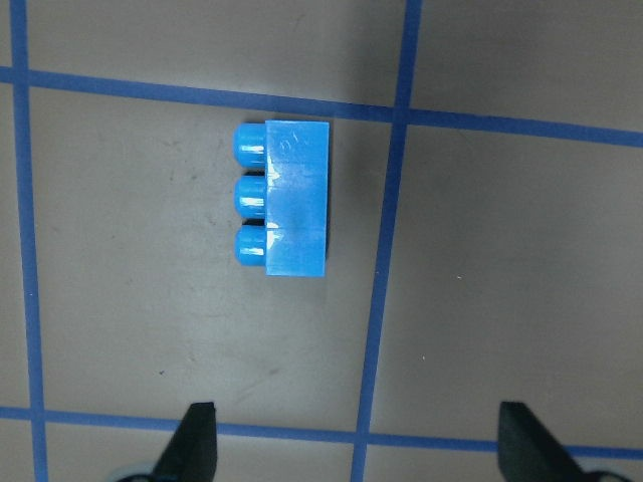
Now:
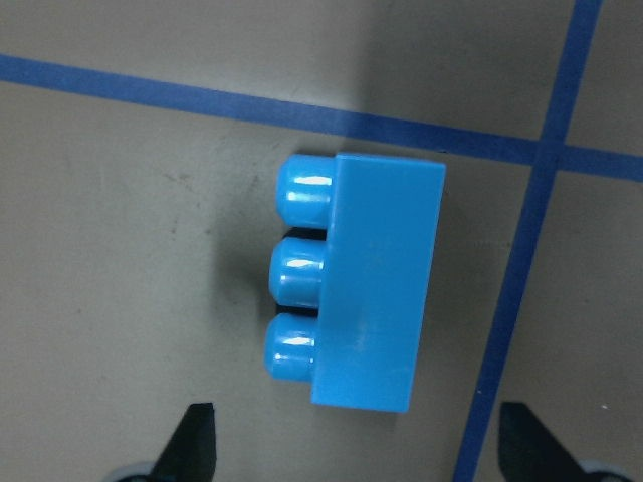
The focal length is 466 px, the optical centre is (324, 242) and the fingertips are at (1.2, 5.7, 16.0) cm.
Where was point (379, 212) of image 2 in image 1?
[294, 155]
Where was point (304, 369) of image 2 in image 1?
[259, 256]
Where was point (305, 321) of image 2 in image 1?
[258, 228]
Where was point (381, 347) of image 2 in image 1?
[304, 237]
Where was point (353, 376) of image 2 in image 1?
[288, 256]
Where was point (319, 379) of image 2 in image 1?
[269, 260]
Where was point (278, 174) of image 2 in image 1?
[233, 136]
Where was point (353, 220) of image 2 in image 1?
[279, 161]
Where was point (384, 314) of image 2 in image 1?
[303, 217]
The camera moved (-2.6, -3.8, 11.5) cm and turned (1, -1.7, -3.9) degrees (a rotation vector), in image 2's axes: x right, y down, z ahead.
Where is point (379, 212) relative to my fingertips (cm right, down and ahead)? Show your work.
Same point in image 1: (294, 155)
Lens distortion: small
With the camera's turn undone = (294, 155) rotated by (-1, 1.7, 3.9) degrees = (314, 162)
Parallax in x = 314 - 379 = -65 px
Pixels from centre = 314 - 324 = -10 px
Depth = (focal length * move right - pixels from centre * move ahead) / parallax = (466 * (-2.6) - (-10) * 11.5) / (-65) = (-1211.6 - (-115)) / (-65) = -1096.6 / (-65) = 16.9 cm
Right of the camera = (x - centre x) * depth / focal length = (379 - 324) * 16.9 / 466 = 2.0 cm
Down from the camera = (y - centre y) * depth / focal length = (212 - 242) * 16.9 / 466 = -1.1 cm
From the fingertips = (right, down, depth) - fingertips = (2.0, -1.1, 16.9) - (1.2, 5.7, 16.0) = (0.8, -6.8, 0.9) cm
If I closed now, would that point be between the fingertips? no
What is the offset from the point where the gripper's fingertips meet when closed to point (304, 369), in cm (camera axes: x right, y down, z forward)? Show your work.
Same point in image 1: (259, 256)
Lens distortion: small
With the camera's turn undone = (259, 256) rotated by (-1, 1.7, 3.9) degrees = (272, 260)
Parallax in y = 260 - 369 = -109 px
Pixels from centre = 260 - 242 = 18 px
Depth = (focal length * move down - pixels from centre * move ahead) / parallax = (466 * (-3.8) - 18 * 11.5) / (-109) = (-1770.8 - 207) / (-109) = -1977.8 / (-109) = 18.1 cm
Right of the camera = (x - centre x) * depth / focal length = (304 - 324) * 18.1 / 466 = -0.8 cm
Down from the camera = (y - centre y) * depth / focal length = (369 - 242) * 18.1 / 466 = 4.9 cm
From the fingertips = (right, down, depth) - fingertips = (-0.8, 4.9, 18.1) - (1.2, 5.7, 16.0) = (-2.0, -0.8, 2.1) cm
If I closed now, would that point be between the fingertips? no
